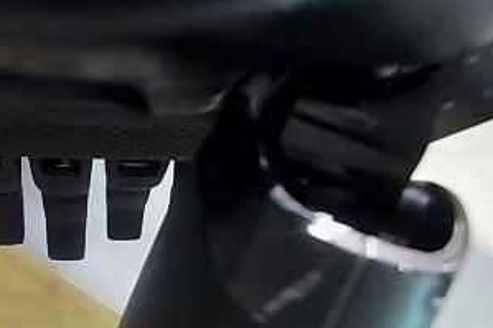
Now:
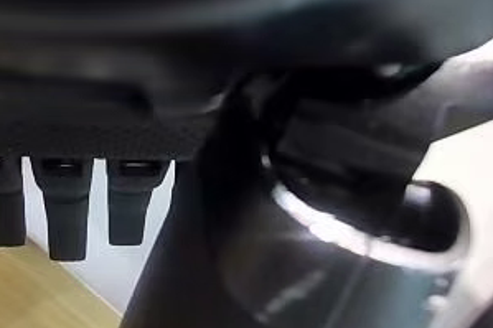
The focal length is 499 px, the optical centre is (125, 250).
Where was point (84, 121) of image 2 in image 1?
on the gripper
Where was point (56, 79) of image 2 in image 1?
on the gripper
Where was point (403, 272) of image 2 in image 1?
on the gripper
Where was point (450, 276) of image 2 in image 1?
on the gripper
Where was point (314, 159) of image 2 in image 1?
on the gripper
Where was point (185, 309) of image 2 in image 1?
on the gripper
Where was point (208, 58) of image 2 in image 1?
on the gripper
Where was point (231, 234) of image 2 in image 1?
on the gripper
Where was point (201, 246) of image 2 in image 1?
on the gripper
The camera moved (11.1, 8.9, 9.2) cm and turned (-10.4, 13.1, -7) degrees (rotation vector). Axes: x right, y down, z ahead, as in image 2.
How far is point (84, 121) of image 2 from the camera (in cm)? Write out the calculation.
Same point in image 1: it moves with the camera, so can't triangulate
Depth ≈ 6.4 cm
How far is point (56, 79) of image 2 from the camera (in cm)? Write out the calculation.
Same point in image 1: it moves with the camera, so can't triangulate
Depth ≈ 5.4 cm
